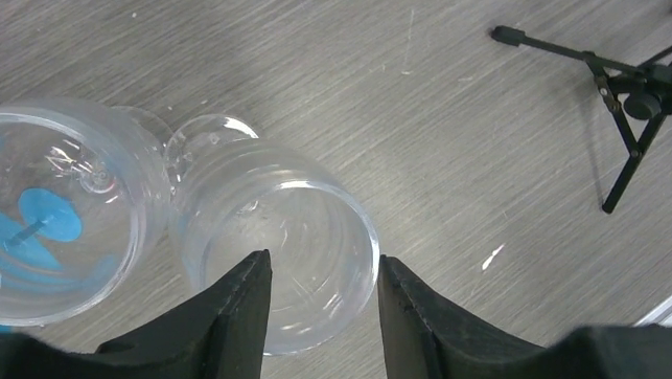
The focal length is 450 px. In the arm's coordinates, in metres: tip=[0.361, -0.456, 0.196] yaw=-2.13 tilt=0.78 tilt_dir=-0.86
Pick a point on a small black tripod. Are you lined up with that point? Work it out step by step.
Small black tripod: at (640, 91)
Where the gripper would land if lowered straight down: (254, 199)
Gap right in the image: about 0.263 m
Gap up in the image: about 0.075 m
Image right, in the arm's axes = (cos(yaw), sin(yaw)) = (cos(-2.13), sin(-2.13)) = (-0.531, -0.848)
Image up, in the arm's axes = (-sin(yaw), cos(yaw)) = (0.848, -0.531)
Move = gap right * image right + gap up * image up = 0.263 * (-0.531, -0.848) + 0.075 * (0.848, -0.531) = (-0.076, -0.263) m
Goal = tip + move = (0.361, -0.456) + (-0.076, -0.263) = (0.285, -0.719) m
Distance to move = sqrt((-0.076)^2 + (-0.263)^2) = 0.274 m
Lined up (within 0.02 m)? 0.274 >= 0.02, so no
